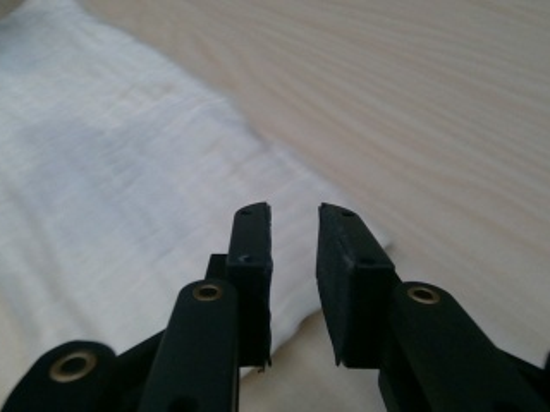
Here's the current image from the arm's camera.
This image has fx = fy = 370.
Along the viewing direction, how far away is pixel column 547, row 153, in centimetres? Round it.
19 centimetres
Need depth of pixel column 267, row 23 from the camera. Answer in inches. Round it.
10 inches
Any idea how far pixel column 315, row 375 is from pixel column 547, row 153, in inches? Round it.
6 inches
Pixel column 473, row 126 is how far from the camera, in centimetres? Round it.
20 centimetres
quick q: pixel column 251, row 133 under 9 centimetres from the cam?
no
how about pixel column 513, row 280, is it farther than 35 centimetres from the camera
no
